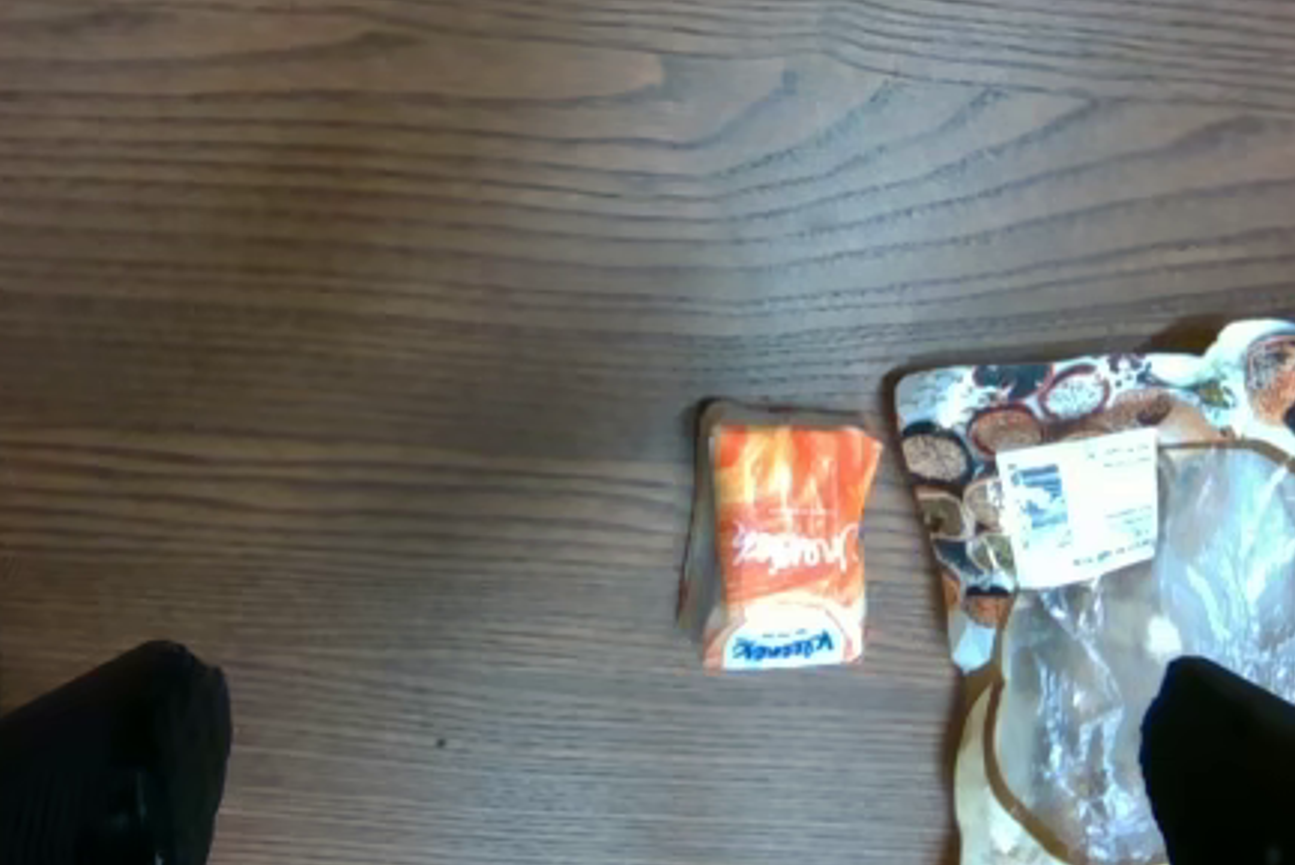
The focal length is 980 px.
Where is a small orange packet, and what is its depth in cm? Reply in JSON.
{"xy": [788, 462], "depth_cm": 27.7}
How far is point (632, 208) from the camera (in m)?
0.293
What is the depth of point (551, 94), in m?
0.287
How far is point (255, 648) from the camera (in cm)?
30.4
